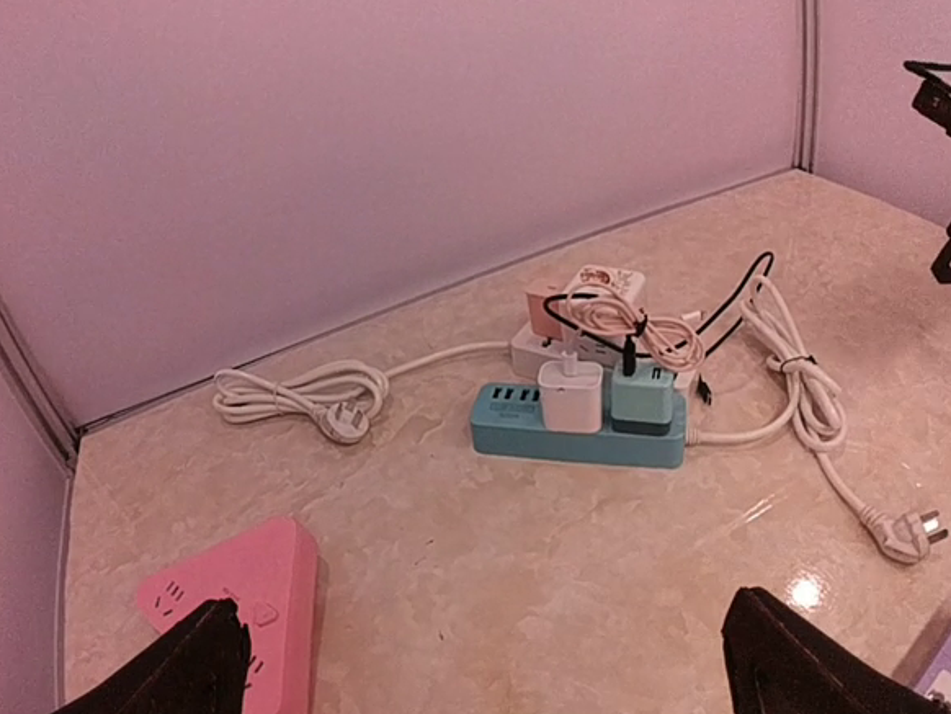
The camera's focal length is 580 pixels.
A curtain drawn across the picture starting from the right side would cover which first, the pink triangular socket at x=265, y=567 or the teal power strip at x=508, y=410?
Answer: The teal power strip.
Does a push to the left in the image carry the pink triangular socket at x=265, y=567 toward or away from the teal power strip at x=508, y=410?
Answer: Away from.
